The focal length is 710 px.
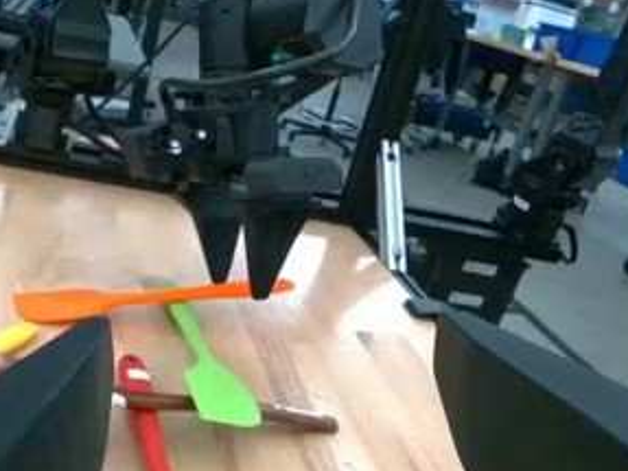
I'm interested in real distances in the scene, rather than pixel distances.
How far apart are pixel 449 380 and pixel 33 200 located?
0.582 m

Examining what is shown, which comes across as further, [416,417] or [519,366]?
[416,417]

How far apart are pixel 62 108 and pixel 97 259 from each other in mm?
233

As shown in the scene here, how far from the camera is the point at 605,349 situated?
9.387 feet

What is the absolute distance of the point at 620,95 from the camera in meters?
0.826

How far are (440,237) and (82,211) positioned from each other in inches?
16.73

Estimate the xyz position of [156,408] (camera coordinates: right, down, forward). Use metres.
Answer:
(-0.085, 0.093, 0.374)

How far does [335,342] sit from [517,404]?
455 mm

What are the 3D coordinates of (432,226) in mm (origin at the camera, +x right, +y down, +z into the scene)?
(132, -11, 850)

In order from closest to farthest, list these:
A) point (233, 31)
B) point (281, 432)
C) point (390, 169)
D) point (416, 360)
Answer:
point (281, 432) → point (233, 31) → point (416, 360) → point (390, 169)

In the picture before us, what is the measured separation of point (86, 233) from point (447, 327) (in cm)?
52.9

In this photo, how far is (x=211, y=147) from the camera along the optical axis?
0.464m

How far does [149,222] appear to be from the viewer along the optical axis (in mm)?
652

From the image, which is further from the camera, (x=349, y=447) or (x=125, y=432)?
(x=349, y=447)

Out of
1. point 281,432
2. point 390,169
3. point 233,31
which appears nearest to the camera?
point 281,432

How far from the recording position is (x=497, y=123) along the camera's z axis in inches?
210.79

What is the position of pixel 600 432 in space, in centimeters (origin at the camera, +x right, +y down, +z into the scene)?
(2.7, 1.9, 7.4)

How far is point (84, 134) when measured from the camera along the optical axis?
0.714 meters

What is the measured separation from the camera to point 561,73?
4425 millimetres

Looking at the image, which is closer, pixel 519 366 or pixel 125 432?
pixel 519 366

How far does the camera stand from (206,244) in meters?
0.532

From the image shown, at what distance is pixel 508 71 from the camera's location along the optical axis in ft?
17.423

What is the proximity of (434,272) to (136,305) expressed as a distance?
1.487ft
